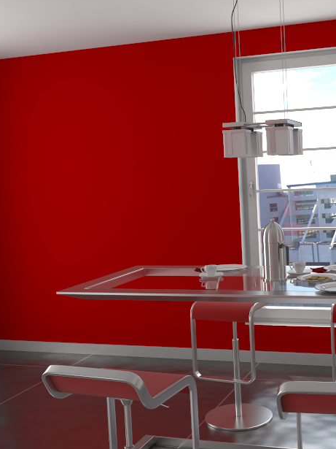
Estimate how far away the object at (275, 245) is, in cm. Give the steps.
Edge pixels: (273, 218), (273, 281)
Actual span ≈ 29.1 cm
Span in pixels = 281 - 218 = 63 px
Focal length ≈ 650 px
Depth = focal length * actual span / span in pixels = 650 * 29.1 / 63 = 300.2 cm
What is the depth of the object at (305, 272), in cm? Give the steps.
Edge pixels: (286, 272), (312, 271)
Actual span ≈ 12.6 cm
Span in pixels = sqrt((312 - 286)^2 + (272 - 271)^2) = 26 px
Depth = focal length * actual span / span in pixels = 650 * 12.6 / 26 = 315.0 cm
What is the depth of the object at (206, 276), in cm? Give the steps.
Edge pixels: (198, 275), (223, 274)
Actual span ≈ 11.8 cm
Span in pixels = sqrt((223 - 198)^2 + (275 - 274)^2) = 25 px
Depth = focal length * actual span / span in pixels = 650 * 11.8 / 25 = 306.8 cm
